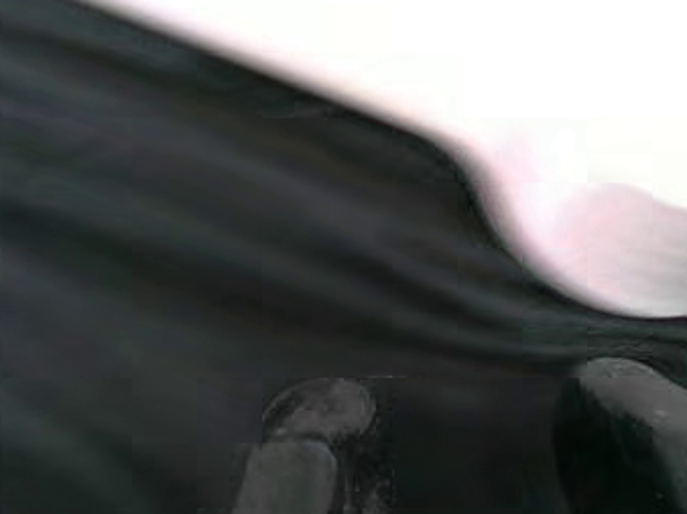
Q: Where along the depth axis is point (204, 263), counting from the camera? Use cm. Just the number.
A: 13.6
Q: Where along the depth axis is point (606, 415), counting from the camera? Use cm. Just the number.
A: 7.8
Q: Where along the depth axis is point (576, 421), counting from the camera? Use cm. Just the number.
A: 8.9
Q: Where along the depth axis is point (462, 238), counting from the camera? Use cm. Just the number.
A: 13.4
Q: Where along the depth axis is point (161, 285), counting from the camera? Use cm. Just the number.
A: 13.6
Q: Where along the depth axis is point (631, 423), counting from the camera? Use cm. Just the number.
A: 7.3
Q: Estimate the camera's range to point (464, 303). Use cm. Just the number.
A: 13.4
